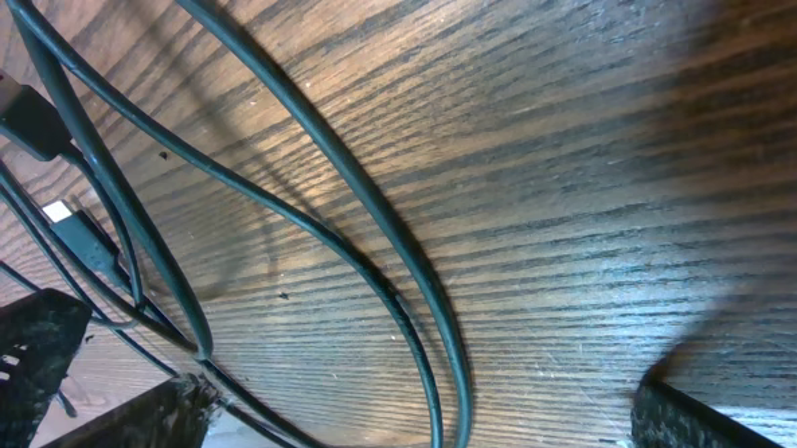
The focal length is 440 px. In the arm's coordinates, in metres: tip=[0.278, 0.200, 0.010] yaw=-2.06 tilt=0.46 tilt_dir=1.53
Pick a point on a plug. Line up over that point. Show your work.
Plug: at (31, 121)
Spot straight below the gripper: (462, 330)
Error right in the picture ≈ -0.137 m
Error up in the picture ≈ 0.036 m
Picture right, in the arm's axes = (cos(yaw), sin(yaw)) = (cos(-2.06), sin(-2.06)) = (-0.470, -0.883)
Picture up, in the arm's axes = (-sin(yaw), cos(yaw)) = (0.883, -0.470)
Move = error right × picture right + error up × picture up = -0.137 × (-0.470, -0.883) + 0.036 × (0.883, -0.470) = (0.096, 0.104) m
New position = tip + move = (0.278, 0.200) + (0.096, 0.104) = (0.374, 0.304) m
Length of the move = √(0.096² + 0.104²) = 0.142 m
Lined up before the move (within 0.02 m)? 0.142 ≥ 0.02, so no
